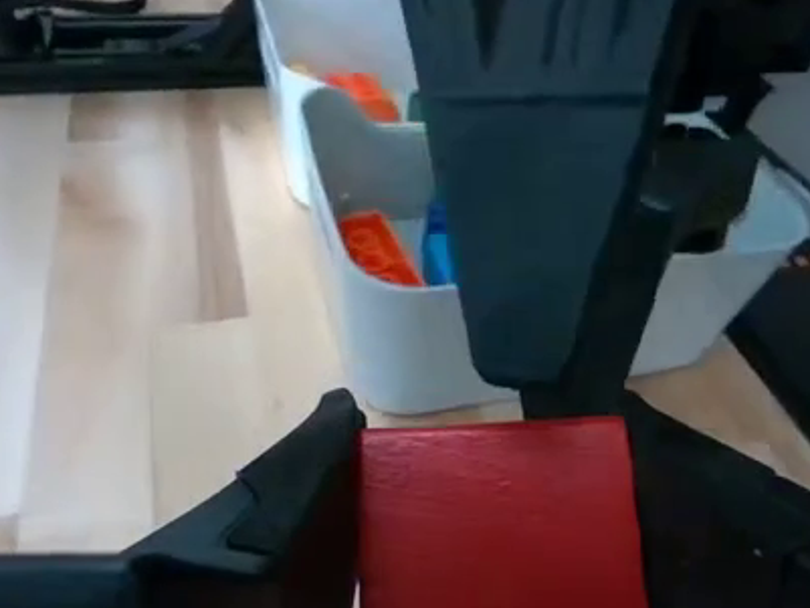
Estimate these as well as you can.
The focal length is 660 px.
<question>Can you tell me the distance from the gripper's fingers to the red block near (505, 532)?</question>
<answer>The red block near (505, 532) is 2.9 cm away.</answer>
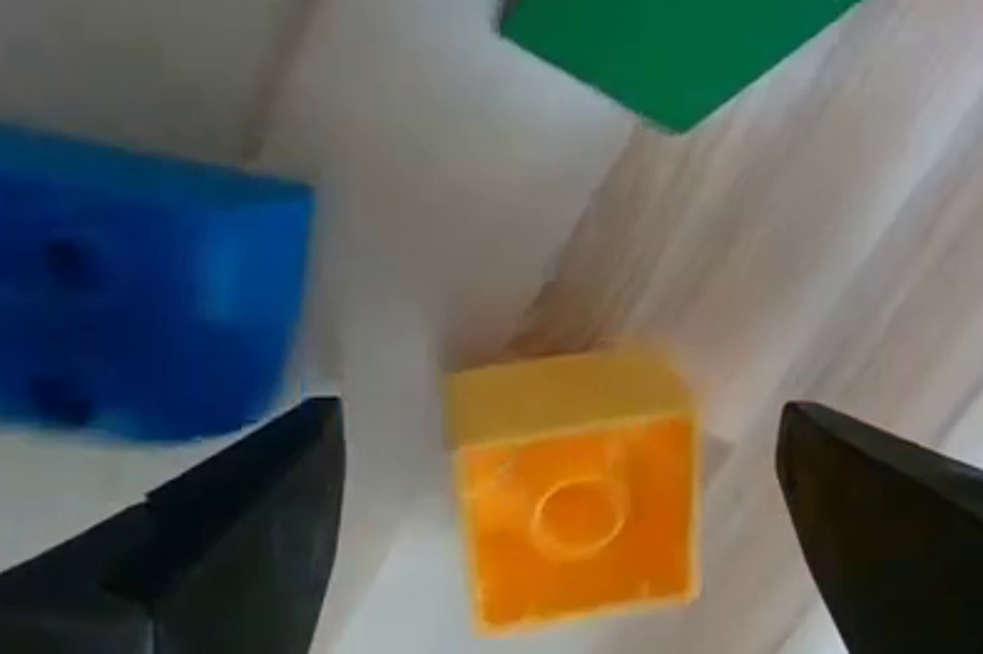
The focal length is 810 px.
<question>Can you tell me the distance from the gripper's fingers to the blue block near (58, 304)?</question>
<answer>The blue block near (58, 304) is 6.4 cm away.</answer>
